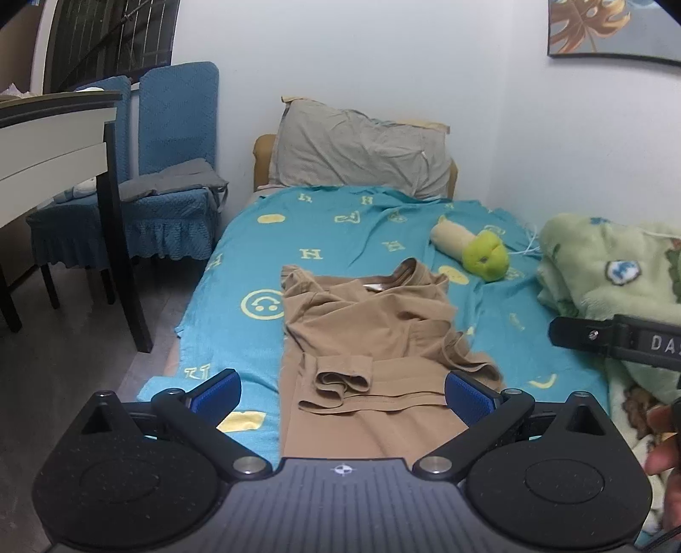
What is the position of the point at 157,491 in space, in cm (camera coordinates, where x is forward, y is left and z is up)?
(4.5, 3.6, -3.8)

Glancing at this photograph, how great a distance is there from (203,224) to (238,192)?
413mm

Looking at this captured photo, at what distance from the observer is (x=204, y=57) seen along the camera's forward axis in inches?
39.83

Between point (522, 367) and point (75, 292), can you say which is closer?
point (522, 367)

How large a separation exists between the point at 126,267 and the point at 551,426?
999 mm

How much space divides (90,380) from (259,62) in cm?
140.1

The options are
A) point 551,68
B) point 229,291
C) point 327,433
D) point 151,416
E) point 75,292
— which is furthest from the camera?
point 75,292

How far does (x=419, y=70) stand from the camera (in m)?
1.121

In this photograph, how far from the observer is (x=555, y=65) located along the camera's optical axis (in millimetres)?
819

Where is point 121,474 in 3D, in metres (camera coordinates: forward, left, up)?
(0.046, 0.046, -0.037)

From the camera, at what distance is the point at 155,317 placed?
3.498 feet

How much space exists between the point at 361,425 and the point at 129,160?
1.519 m

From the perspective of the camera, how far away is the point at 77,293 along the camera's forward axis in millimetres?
1111

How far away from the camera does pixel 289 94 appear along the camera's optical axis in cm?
115.4

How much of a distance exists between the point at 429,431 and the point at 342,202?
2.611 ft

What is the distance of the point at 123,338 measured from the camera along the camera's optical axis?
949 millimetres

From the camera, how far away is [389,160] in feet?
3.602

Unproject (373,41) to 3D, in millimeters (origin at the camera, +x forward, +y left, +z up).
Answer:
(1042, -134, 1114)

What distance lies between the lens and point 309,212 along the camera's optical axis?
850 mm

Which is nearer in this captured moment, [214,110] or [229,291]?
[229,291]

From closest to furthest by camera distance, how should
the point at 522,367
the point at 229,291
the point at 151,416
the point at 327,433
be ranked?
the point at 151,416, the point at 327,433, the point at 522,367, the point at 229,291

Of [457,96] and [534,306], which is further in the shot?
[457,96]

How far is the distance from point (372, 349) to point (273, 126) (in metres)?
1.214
